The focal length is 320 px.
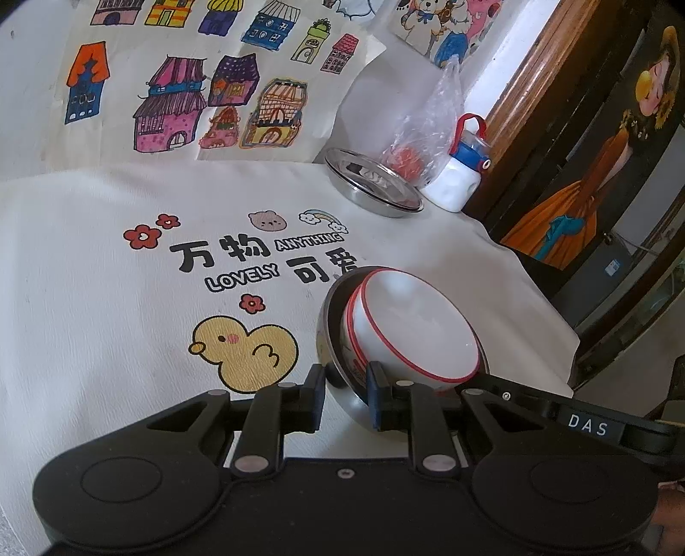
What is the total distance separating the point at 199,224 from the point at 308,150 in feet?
0.789

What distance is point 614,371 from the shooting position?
1.182 meters

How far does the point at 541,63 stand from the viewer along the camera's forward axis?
17.08 inches

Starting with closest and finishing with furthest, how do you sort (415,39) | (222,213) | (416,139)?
(222,213), (415,39), (416,139)

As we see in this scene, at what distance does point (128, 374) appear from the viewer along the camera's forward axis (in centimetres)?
14.4

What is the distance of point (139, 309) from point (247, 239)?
12.2 centimetres

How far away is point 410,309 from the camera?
0.187m

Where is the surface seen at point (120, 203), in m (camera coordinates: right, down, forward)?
(-0.199, -0.081, 0.223)

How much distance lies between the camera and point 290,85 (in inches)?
13.09

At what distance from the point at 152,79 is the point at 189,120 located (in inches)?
2.86

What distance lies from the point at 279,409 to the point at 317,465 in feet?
0.090

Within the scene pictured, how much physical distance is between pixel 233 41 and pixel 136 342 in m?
0.298

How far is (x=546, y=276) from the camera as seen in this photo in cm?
122.0

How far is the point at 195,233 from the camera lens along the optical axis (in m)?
0.245

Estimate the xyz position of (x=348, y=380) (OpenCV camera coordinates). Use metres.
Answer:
(0.001, 0.040, 0.145)

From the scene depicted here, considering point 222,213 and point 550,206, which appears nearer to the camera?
point 222,213

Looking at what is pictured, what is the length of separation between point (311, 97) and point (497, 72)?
1.512 ft

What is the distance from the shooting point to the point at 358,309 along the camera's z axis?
0.164 metres

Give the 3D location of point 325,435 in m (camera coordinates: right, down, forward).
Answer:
(-0.012, 0.084, 0.179)

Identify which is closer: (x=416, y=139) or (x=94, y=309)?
(x=94, y=309)

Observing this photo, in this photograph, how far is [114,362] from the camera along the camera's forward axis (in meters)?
0.144

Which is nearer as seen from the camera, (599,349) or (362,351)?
(362,351)

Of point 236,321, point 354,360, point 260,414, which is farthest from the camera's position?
point 236,321
